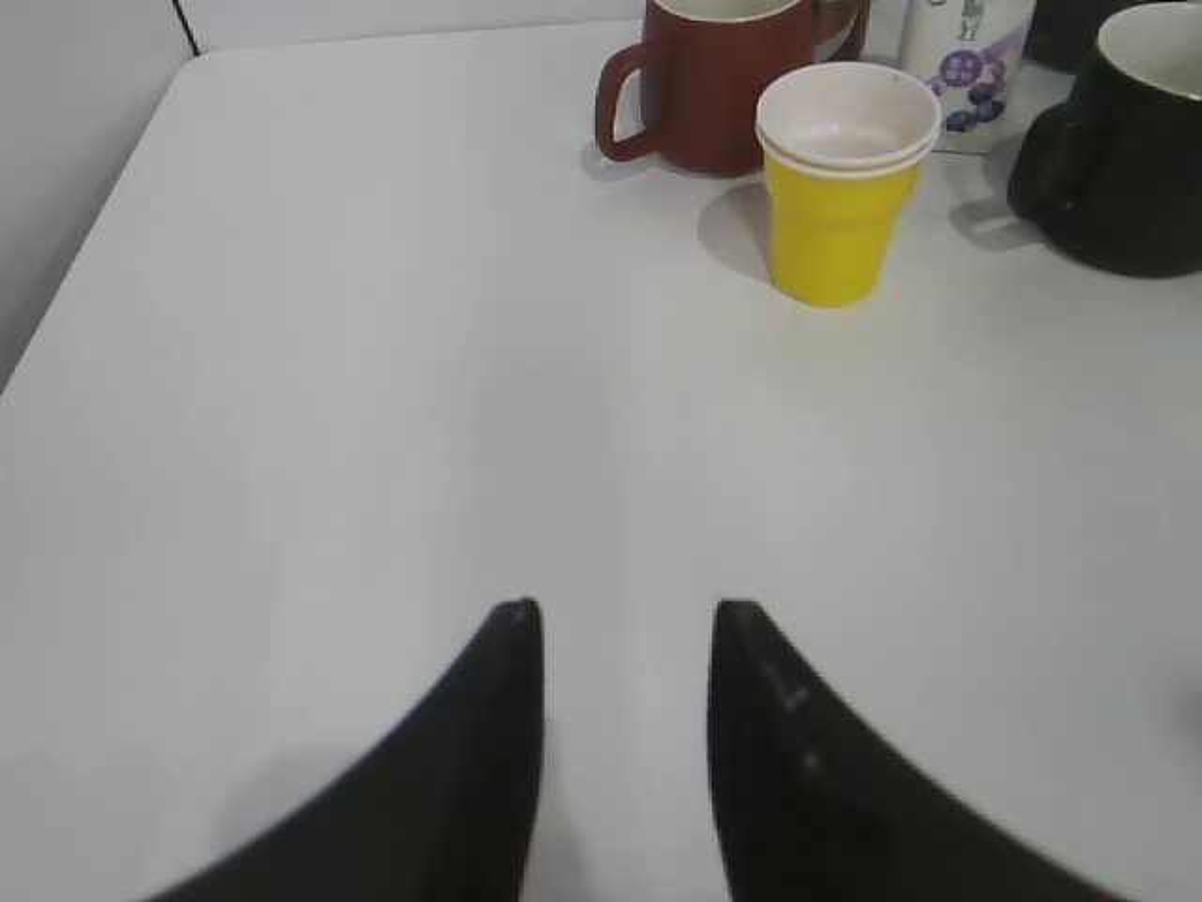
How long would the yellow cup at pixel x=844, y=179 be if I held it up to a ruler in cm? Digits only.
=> 10.1
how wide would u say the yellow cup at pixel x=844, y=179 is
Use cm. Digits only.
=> 5.9
